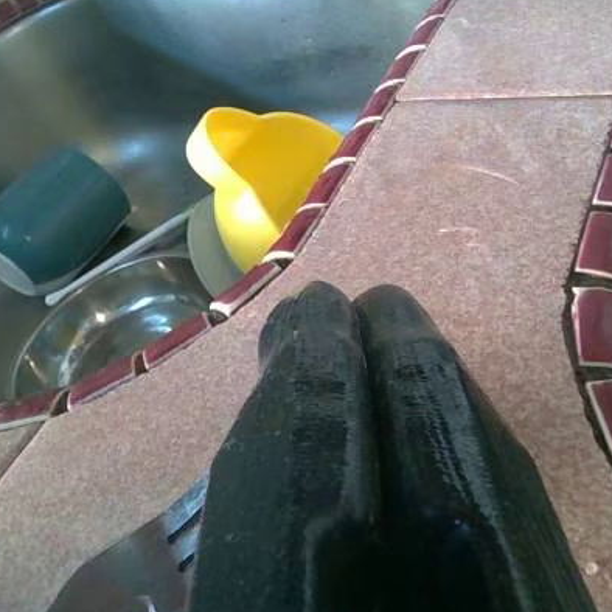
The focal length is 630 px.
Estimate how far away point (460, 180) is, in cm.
14.9
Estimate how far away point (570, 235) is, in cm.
12.6
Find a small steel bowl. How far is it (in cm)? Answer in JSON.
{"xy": [131, 305], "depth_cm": 40.3}
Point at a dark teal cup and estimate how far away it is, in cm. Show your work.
Pixel: (34, 238)
Edge pixels: (11, 184), (88, 261)
Span in pixels = sqrt((88 - 11)**2 + (261 - 184)**2) = 109 px
Actual span ~ 7.7 cm
Distance = focal length * actual span / span in pixels = 630 * 7.7 / 109 = 44.5 cm
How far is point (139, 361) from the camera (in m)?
0.146
